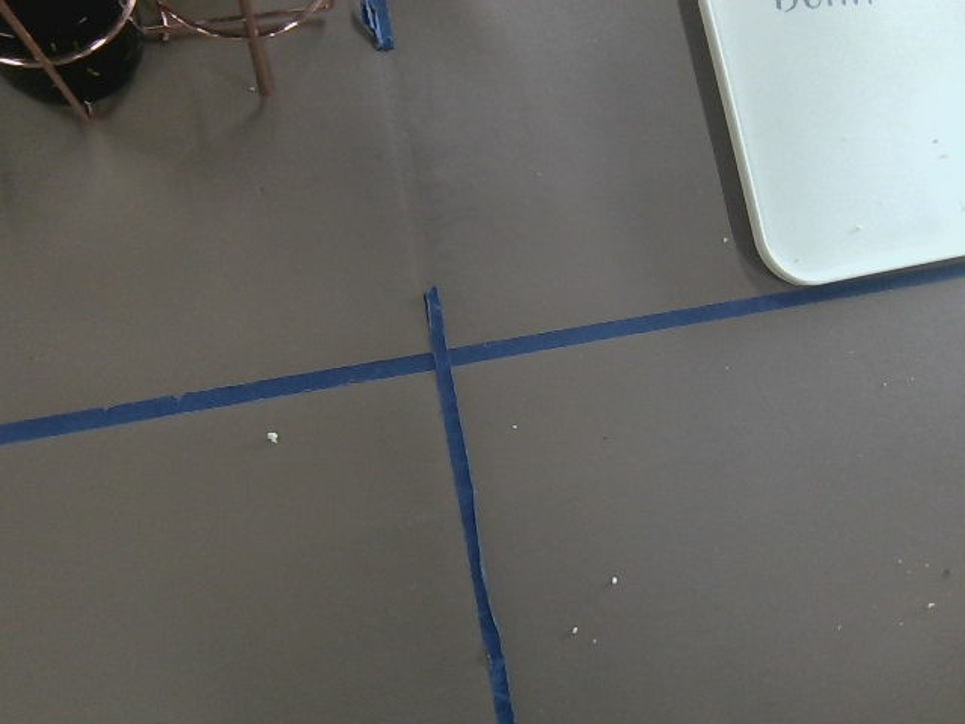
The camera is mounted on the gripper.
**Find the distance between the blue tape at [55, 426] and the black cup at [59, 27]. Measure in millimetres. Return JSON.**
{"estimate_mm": 178}

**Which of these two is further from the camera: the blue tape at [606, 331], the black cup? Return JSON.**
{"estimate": "blue tape"}

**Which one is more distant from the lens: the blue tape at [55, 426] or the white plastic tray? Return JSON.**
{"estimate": "white plastic tray"}

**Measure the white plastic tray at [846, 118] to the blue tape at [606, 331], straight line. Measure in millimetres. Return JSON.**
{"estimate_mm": 225}

